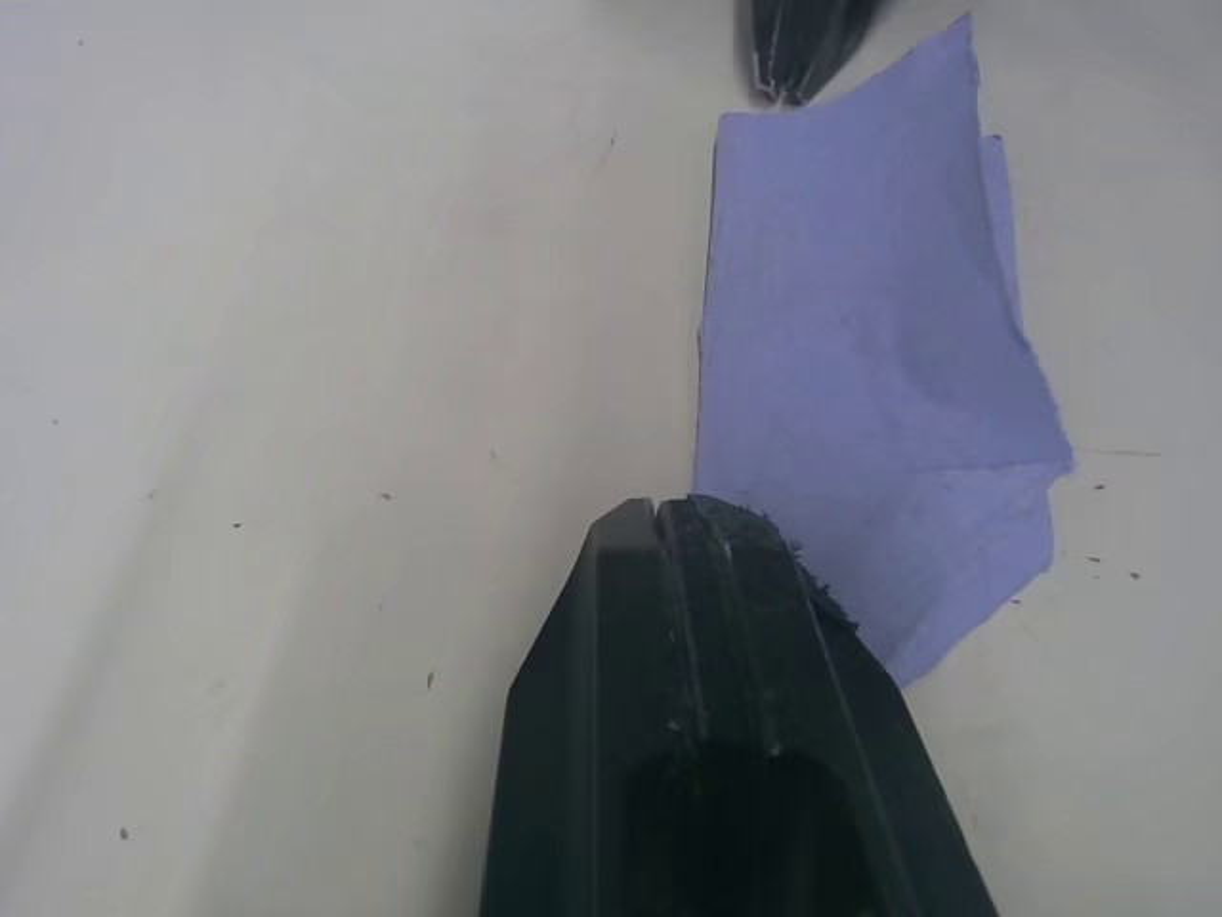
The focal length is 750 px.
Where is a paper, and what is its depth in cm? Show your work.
Position in the image: (881, 411)
Opposite edges: (701, 403), (1020, 331)
Size in the image = sqrt((1020 - 701)**2 + (403 - 331)**2) = 327 px
Physical size ~ 4.5 cm
Depth = focal length * physical size / size in the image = 750 * 4.5 / 327 = 10.3 cm
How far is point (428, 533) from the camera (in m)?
0.103
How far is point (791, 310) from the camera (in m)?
0.115
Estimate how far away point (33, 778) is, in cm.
9.0
